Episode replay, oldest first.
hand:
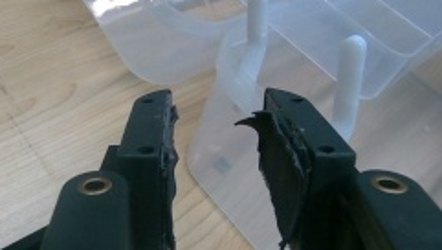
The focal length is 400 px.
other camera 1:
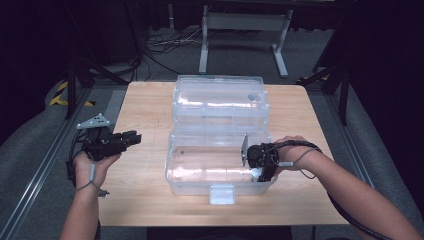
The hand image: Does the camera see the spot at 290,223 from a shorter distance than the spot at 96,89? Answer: yep
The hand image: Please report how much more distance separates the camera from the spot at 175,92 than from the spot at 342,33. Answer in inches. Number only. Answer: 5.9
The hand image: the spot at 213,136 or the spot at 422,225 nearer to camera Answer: spot at 422,225
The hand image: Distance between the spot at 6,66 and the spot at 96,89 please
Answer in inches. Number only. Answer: 2.7
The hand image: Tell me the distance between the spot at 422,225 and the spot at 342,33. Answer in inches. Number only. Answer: 5.0
